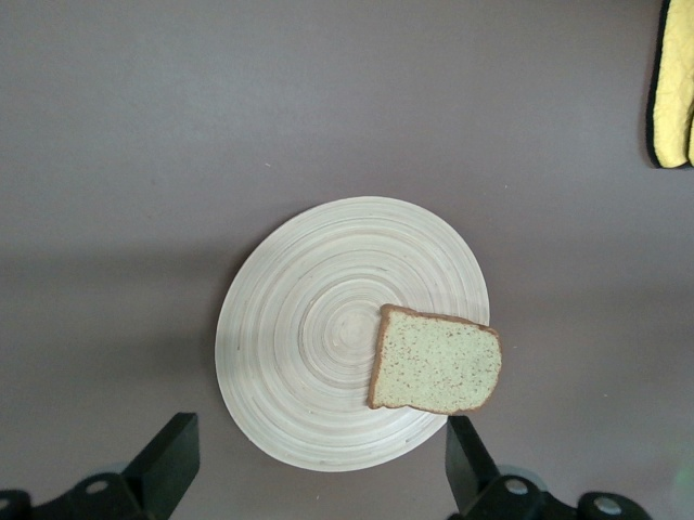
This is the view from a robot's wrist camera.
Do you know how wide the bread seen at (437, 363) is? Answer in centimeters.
I'd estimate 14.3 centimeters.
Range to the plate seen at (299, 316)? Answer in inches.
It's 17.2 inches away.
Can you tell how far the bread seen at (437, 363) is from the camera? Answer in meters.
About 0.466 meters.
